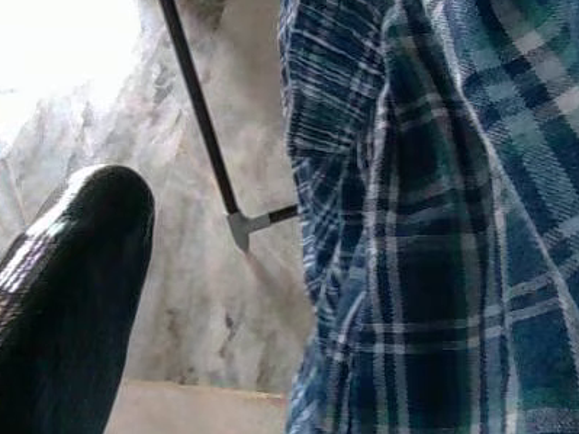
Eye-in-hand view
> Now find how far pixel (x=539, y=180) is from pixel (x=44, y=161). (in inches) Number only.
39.5
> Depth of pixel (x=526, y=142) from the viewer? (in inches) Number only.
3.2
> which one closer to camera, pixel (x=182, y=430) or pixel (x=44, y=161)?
pixel (x=182, y=430)
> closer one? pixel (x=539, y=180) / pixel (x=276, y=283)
pixel (x=539, y=180)
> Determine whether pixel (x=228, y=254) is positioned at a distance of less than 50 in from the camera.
yep
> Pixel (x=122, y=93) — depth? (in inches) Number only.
41.2
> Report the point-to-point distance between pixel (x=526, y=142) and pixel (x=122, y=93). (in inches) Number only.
41.0
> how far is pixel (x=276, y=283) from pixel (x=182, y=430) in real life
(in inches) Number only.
8.5
